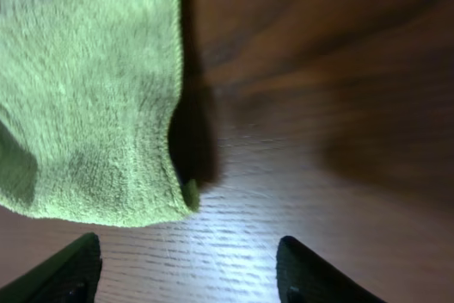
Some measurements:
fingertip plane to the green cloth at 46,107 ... 10.0 centimeters
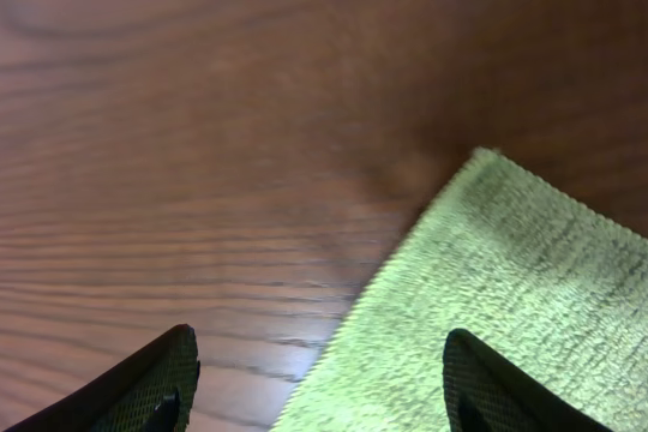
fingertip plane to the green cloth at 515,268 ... 3.7 centimeters
